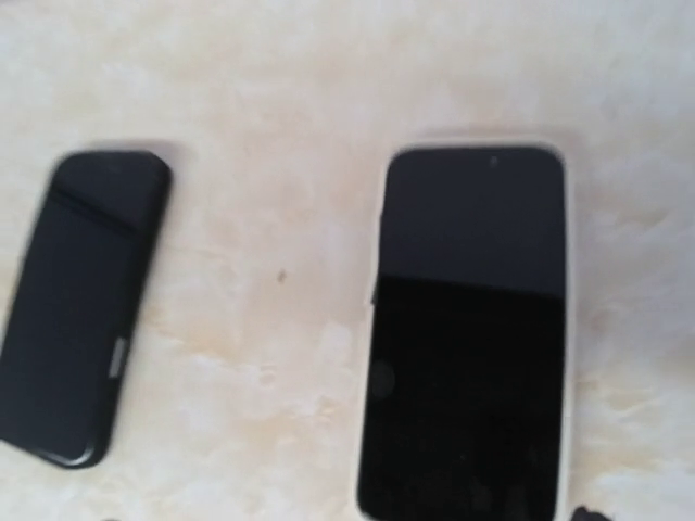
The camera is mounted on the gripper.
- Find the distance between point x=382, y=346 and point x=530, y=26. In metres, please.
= 0.160
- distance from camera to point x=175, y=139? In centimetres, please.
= 26.9
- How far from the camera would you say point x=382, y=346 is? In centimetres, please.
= 20.1
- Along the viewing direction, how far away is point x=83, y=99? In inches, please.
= 11.7
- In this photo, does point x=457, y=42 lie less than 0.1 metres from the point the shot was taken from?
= No.
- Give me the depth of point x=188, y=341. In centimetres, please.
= 23.5
